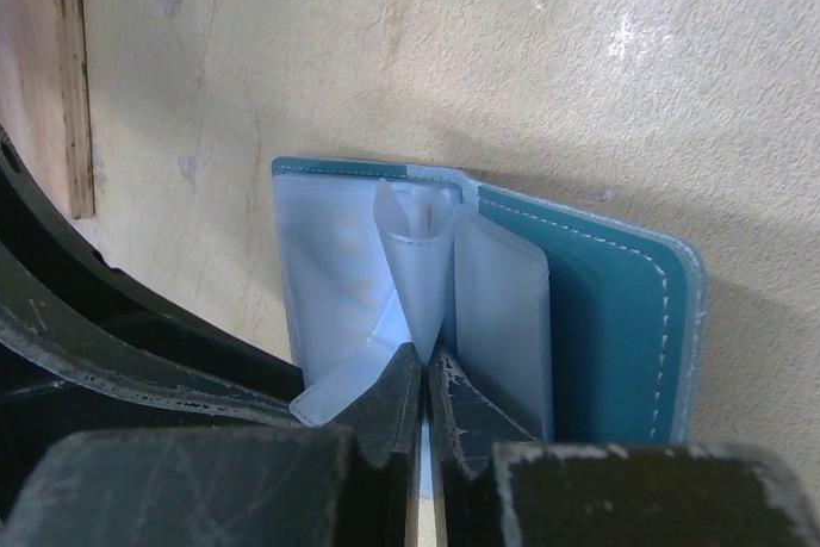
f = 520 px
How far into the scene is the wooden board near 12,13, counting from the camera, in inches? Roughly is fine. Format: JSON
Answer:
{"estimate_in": 11}
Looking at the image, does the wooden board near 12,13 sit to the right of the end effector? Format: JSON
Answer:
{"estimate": false}
